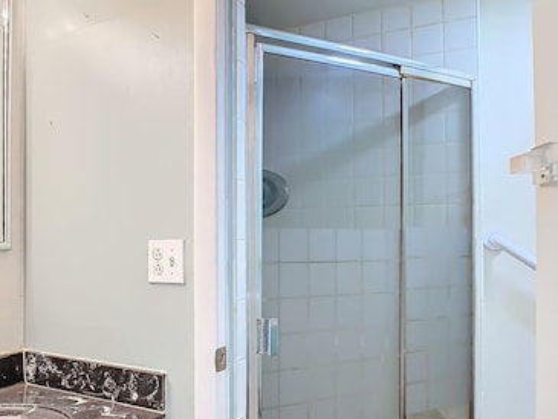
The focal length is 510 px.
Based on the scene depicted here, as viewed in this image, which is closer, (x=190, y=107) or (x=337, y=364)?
(x=190, y=107)

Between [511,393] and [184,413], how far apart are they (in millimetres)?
1518

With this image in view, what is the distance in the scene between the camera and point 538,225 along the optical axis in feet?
2.81

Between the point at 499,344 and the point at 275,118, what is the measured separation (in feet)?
4.26

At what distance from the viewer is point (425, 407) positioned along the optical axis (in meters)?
2.21

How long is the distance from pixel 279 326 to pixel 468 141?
1120 millimetres

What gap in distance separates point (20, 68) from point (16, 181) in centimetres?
35

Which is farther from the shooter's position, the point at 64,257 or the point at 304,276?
the point at 304,276

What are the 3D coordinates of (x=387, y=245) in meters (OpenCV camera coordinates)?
(0.45, 0.16, 2.25)

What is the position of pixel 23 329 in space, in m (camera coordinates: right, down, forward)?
(-0.78, 0.36, 1.45)

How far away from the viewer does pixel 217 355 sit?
1218mm

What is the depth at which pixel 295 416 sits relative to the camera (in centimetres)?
206

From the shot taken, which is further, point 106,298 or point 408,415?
point 408,415

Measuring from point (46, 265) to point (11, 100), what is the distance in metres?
0.51

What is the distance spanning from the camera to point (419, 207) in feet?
7.48

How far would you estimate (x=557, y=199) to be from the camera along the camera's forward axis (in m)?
0.80

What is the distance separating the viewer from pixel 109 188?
4.42 ft

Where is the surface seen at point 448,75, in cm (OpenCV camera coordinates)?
(68, -54, 229)

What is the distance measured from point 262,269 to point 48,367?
30.2 inches

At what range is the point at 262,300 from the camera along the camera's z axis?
1.73 m

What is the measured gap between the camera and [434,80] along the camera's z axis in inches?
90.1
